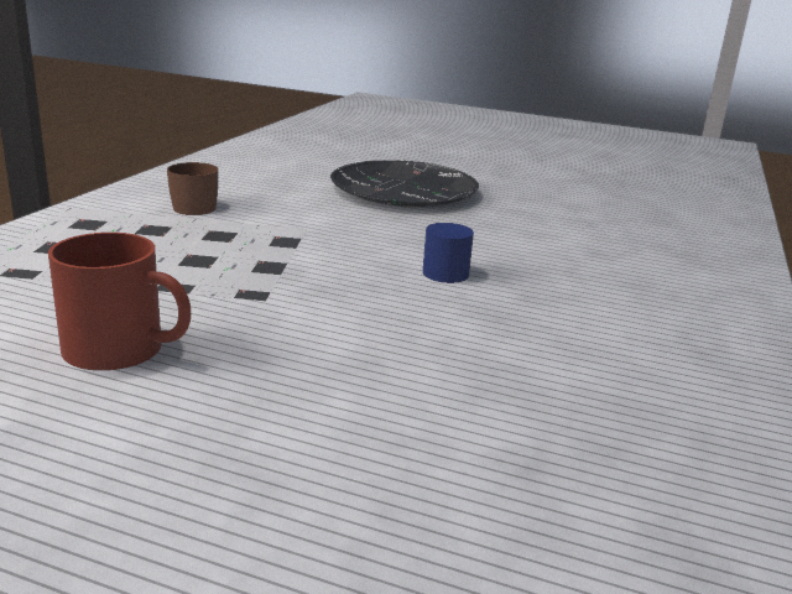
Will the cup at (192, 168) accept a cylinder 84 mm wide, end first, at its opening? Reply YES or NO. NO
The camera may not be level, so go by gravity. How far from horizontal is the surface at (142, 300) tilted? approx. 90 degrees
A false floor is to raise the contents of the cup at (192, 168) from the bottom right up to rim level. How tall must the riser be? approx. 49 mm
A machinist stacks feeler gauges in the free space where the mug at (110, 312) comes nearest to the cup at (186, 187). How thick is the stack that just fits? approx. 295 mm
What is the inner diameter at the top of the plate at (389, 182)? approx. 200 mm
